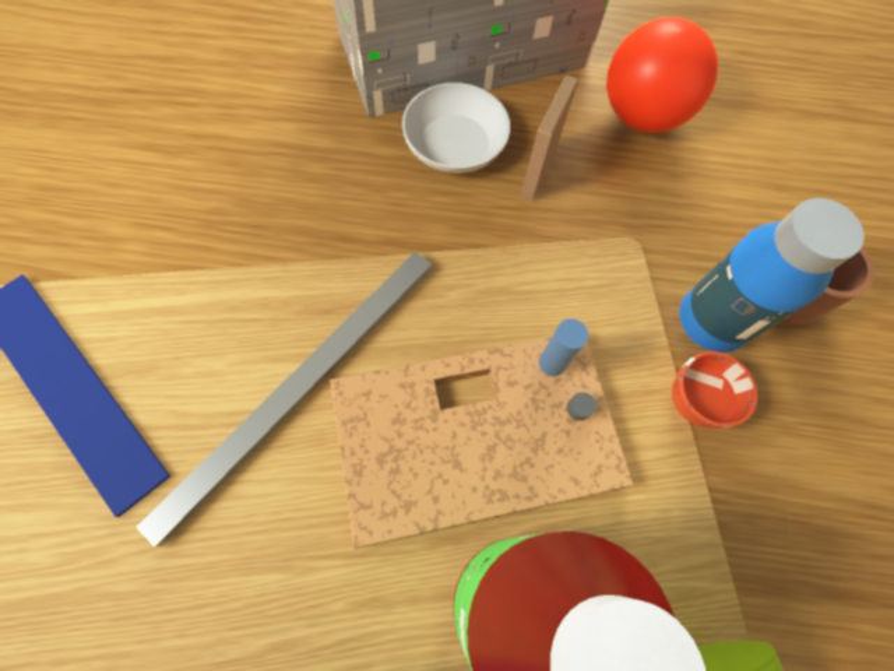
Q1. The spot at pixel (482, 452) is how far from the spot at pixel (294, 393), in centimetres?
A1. 10 cm

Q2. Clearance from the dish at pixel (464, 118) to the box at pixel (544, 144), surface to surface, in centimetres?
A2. 2 cm

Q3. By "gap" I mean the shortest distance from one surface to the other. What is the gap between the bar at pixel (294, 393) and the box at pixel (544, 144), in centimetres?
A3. 8 cm

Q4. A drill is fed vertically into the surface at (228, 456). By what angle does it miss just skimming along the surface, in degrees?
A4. 89 deg

